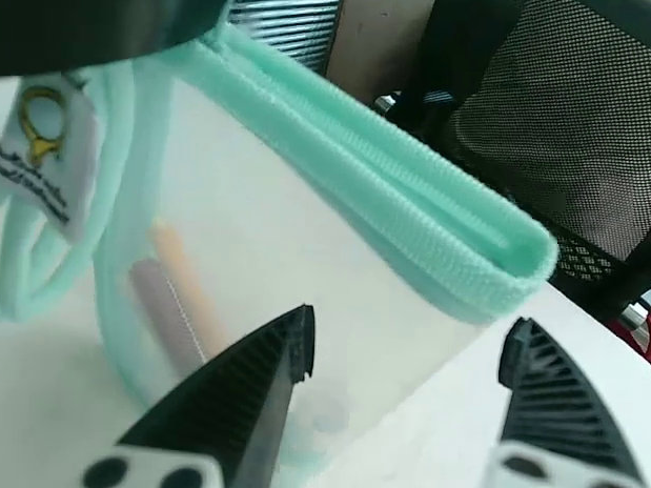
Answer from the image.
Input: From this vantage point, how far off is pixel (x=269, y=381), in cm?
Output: Roughly 10.5 cm from the viewpoint.
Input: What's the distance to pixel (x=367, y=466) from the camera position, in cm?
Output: 28.0 cm, roughly.
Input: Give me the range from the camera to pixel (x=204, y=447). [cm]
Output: 8.6 cm.
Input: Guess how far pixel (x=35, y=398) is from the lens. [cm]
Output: 24.6 cm or so.
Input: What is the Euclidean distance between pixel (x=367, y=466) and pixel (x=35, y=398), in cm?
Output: ~18.3 cm
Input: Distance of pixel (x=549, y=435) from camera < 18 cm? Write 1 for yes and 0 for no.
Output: 1
